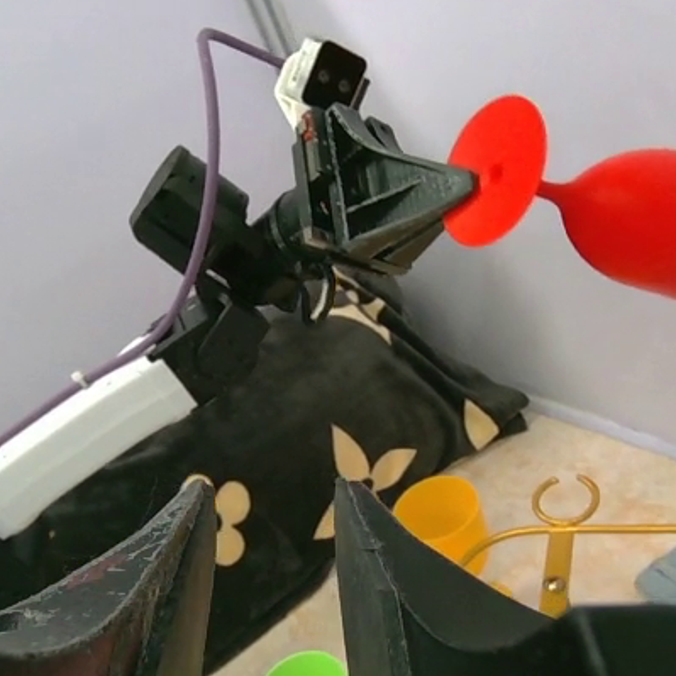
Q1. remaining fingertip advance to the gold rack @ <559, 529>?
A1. Still 3.4 in.

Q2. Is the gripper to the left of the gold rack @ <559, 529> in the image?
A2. yes

